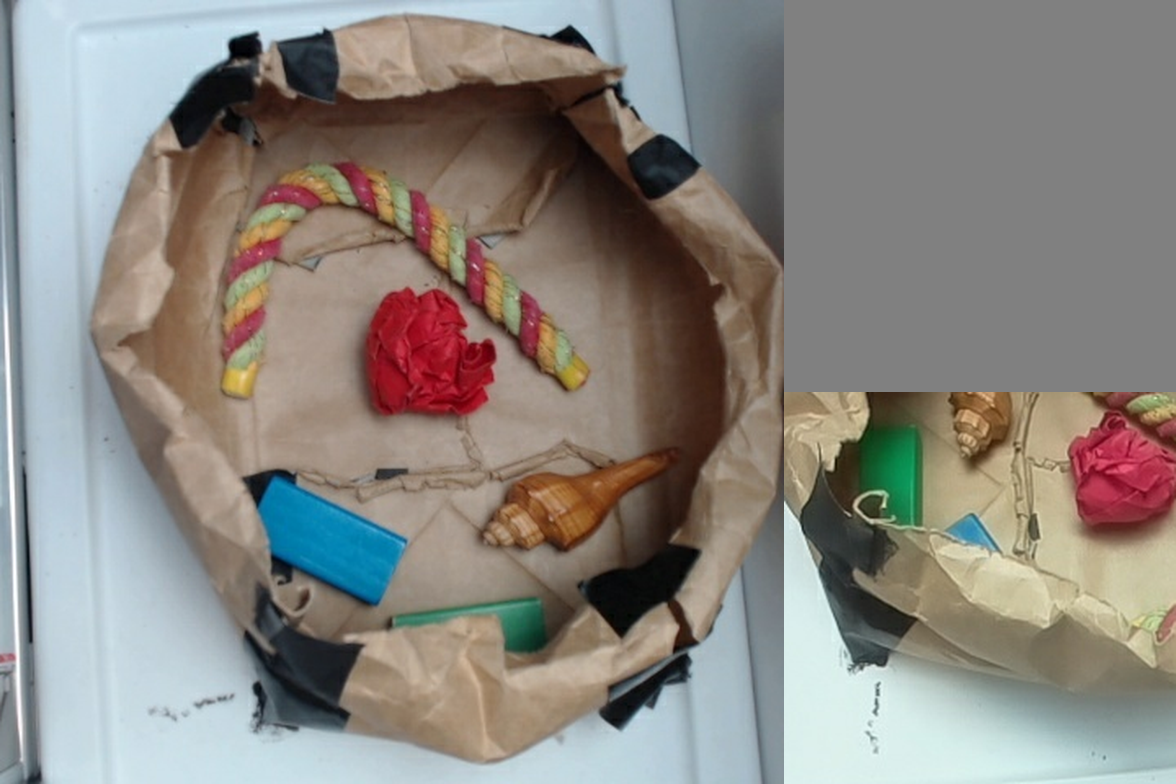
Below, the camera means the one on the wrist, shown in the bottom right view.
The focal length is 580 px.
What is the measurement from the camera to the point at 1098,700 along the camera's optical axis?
0.284 m

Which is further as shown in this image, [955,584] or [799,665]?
[799,665]

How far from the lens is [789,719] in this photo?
30.7cm

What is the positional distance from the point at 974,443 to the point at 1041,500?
45mm

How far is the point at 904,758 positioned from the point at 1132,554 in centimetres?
15.8

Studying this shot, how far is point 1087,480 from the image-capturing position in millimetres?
291

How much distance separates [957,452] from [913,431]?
0.025m

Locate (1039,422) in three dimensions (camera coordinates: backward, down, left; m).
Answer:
(-0.327, -0.090, -0.032)

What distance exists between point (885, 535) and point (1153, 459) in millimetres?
156

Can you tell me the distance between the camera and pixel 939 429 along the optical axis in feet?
1.098

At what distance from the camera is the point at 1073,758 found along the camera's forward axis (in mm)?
280

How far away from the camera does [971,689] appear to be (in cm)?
29.6

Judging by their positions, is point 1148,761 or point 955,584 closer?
point 955,584

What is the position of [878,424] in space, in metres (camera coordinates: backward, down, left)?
(-0.341, -0.090, 0.056)

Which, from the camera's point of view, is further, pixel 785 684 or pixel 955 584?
pixel 785 684

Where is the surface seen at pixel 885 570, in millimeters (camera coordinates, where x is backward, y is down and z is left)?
(-208, -6, 33)

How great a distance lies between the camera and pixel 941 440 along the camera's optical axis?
1.093 feet

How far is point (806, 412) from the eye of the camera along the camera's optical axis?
0.734 feet

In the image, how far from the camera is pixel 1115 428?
300 millimetres

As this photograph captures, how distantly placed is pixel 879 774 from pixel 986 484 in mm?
163

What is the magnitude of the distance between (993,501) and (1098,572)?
6.8 cm
